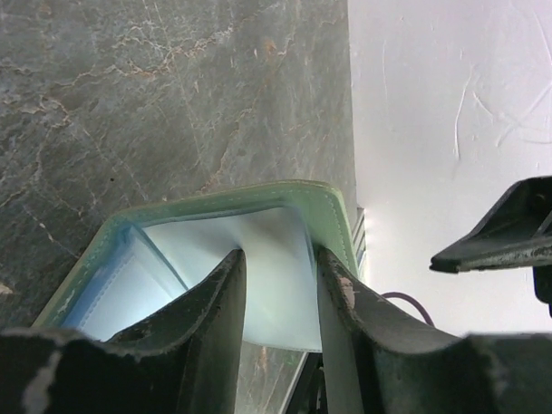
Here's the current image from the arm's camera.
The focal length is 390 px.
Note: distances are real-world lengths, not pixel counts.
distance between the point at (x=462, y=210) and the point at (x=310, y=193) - 51.2 cm
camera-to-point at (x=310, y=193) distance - 12.7 cm
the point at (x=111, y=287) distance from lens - 14.2 cm
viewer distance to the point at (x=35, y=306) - 11.7 cm
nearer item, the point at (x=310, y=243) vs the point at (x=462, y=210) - The point at (x=310, y=243)
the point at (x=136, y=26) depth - 15.0 cm
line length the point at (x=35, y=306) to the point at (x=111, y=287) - 2.8 cm
